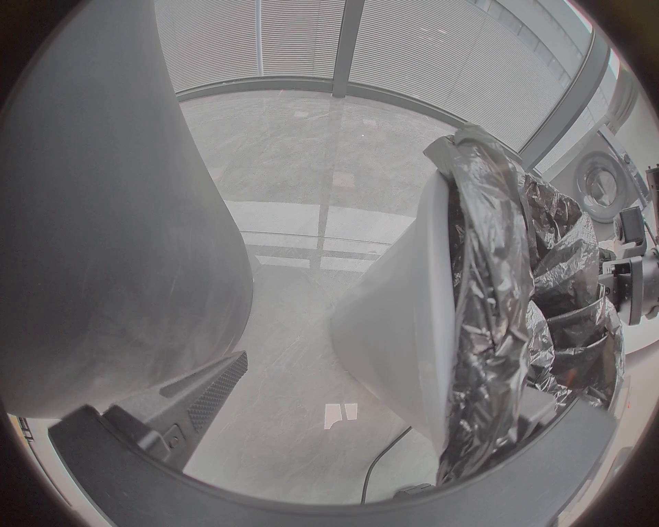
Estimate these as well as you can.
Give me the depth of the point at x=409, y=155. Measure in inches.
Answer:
Depth: 20.4 inches.
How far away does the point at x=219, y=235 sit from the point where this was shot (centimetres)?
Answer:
Its depth is about 15.1 centimetres.
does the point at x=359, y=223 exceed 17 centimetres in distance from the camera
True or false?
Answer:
true
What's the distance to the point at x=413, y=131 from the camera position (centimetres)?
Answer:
Somewhere near 60.9 centimetres.
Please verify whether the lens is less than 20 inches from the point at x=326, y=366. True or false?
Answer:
true
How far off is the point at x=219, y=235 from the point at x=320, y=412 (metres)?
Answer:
Roughly 0.301 metres in a straight line.
